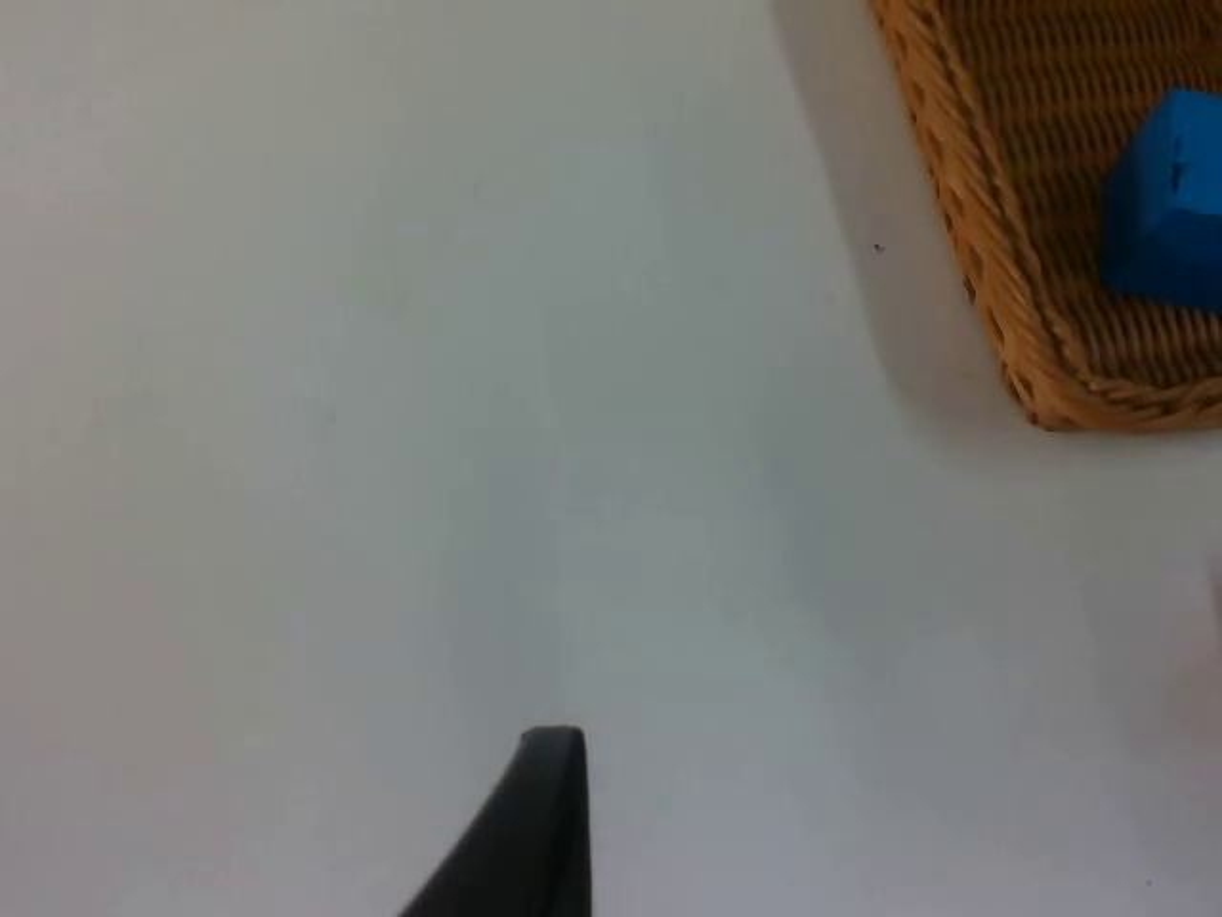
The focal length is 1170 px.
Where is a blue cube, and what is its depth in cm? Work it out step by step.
Pixel: (1163, 203)
Edges: (1160, 98), (1160, 302)
Span in pixels = 302 − 98 = 204 px
Actual span ≈ 7.0 cm
Depth = focal length × actual span / span in pixels = 1170 × 7.0 / 204 = 40.1 cm
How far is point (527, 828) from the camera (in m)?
0.093
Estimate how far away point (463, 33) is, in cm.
46.9
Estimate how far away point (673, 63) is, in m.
0.472
